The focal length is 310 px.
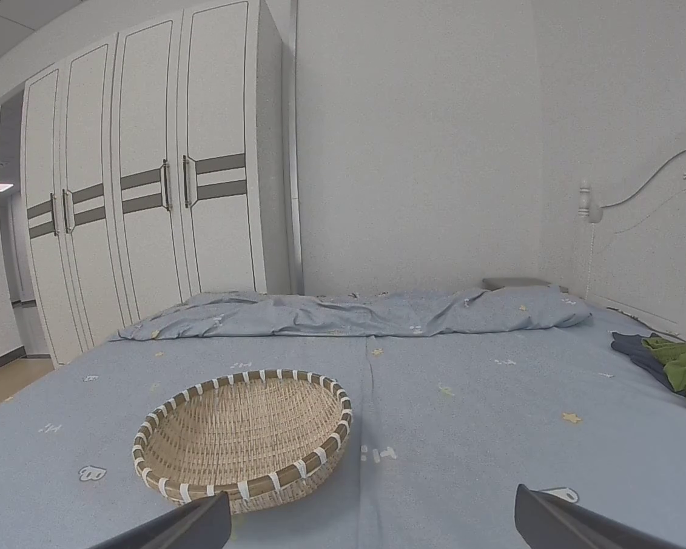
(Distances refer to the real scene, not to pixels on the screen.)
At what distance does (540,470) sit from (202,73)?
1.835 m

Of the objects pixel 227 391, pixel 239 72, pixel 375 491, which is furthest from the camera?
pixel 239 72

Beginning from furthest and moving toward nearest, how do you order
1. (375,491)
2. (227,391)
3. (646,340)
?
(646,340), (227,391), (375,491)

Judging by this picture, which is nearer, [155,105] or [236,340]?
[236,340]

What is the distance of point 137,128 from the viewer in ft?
4.565

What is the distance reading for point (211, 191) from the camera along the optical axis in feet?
4.647

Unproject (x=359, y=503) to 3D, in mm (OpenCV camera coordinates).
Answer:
(14, 244, 280)

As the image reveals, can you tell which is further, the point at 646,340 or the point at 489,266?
the point at 489,266

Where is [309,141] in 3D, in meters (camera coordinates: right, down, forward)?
(-0.204, -0.802, 1.870)

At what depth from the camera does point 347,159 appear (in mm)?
1874

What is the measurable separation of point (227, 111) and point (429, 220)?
1.233m

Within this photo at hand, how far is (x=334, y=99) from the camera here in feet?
6.004

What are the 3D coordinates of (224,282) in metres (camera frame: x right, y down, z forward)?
(-0.563, 0.028, 1.474)

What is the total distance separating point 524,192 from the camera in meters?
1.824

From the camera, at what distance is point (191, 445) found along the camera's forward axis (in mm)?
373

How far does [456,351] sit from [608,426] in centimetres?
39.6

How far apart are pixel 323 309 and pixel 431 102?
1536mm

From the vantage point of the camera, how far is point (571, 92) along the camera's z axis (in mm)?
1377

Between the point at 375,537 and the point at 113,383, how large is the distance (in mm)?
697

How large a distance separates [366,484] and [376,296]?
0.842m

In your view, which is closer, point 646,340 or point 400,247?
point 646,340

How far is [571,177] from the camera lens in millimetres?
1453

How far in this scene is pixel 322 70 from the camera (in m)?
1.808
